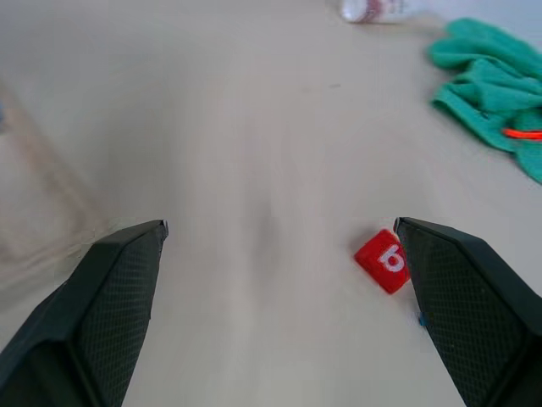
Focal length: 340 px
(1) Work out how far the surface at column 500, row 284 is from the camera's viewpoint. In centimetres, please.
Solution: 6.2 cm, roughly.
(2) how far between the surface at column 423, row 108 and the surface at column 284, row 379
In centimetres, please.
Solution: My estimate is 29.7 cm.
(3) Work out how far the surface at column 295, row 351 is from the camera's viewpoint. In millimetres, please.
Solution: Depth: 159 mm.
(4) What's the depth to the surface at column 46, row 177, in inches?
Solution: Its depth is about 7.1 in.
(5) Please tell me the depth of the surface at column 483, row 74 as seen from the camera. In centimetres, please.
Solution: Roughly 35.0 cm.
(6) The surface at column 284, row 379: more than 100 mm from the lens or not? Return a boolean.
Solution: true
